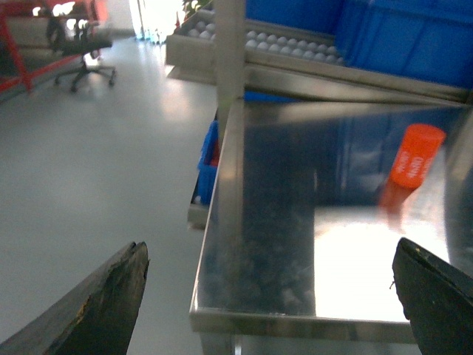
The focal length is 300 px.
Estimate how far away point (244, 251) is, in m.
0.34
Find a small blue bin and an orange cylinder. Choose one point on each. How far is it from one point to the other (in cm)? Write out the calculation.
Small blue bin: at (208, 171), depth ≈ 96.5 cm
Orange cylinder: at (423, 140), depth ≈ 39.4 cm
Gap across the image ≈ 35.4 cm
Depth gap = 96.5 − 39.4 = 57.1 cm
Distance = √(gap across the image² + depth gap²) = √(35.4² + 57.1²) = 67.2 cm
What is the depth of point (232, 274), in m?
0.31
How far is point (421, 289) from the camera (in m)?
0.09
